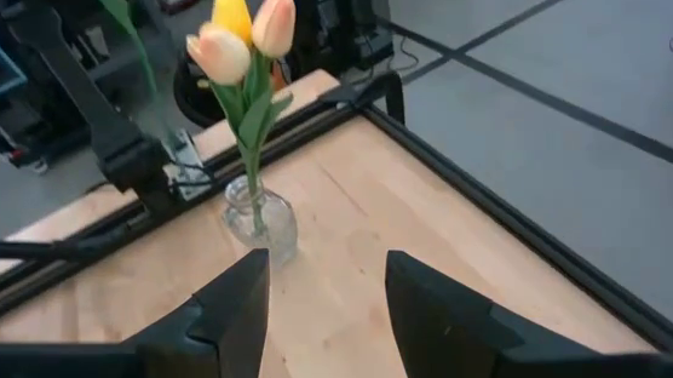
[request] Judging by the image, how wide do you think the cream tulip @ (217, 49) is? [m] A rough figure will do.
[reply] 0.04 m.
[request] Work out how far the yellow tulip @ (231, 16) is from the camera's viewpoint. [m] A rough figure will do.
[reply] 0.30 m.
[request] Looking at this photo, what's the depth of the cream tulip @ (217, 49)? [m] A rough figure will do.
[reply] 0.27 m.
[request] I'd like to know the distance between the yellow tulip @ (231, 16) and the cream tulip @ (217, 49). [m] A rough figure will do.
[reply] 0.04 m.
